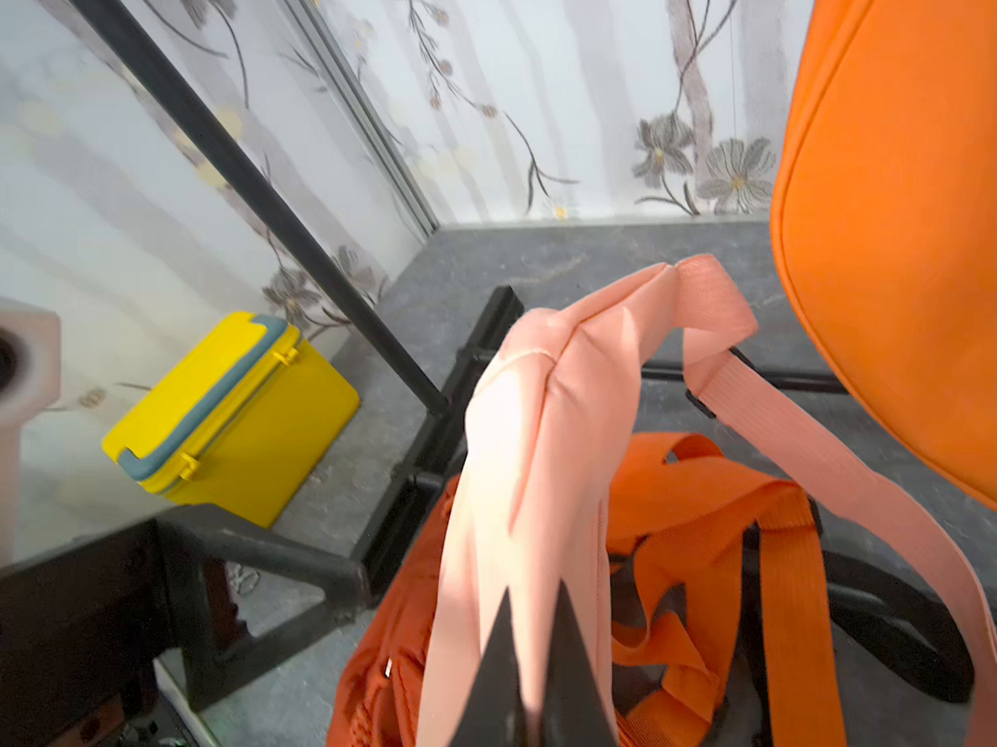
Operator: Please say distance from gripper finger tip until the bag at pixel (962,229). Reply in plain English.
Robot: Measured at the fingertips, my distance to the bag at pixel (962,229) is 6.9 in.
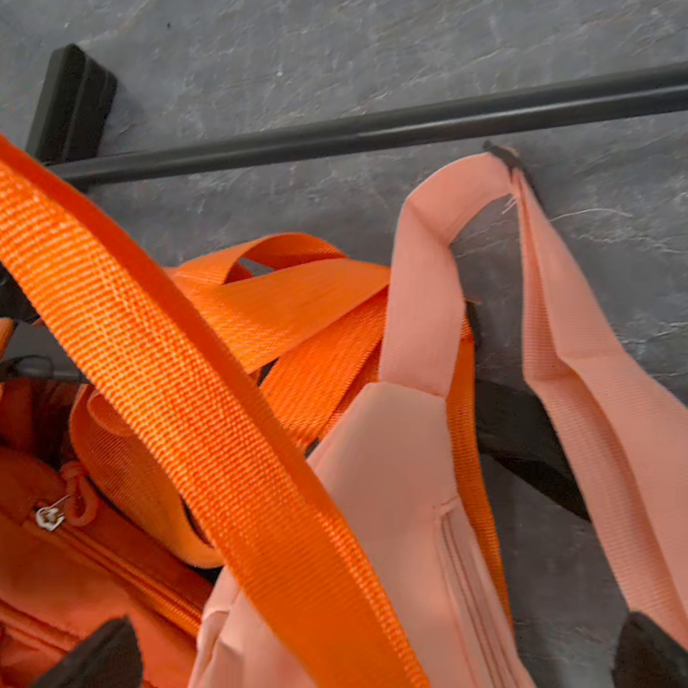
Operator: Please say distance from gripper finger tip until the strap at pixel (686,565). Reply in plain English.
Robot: Measured at the fingertips, my distance to the strap at pixel (686,565) is 4.8 in.
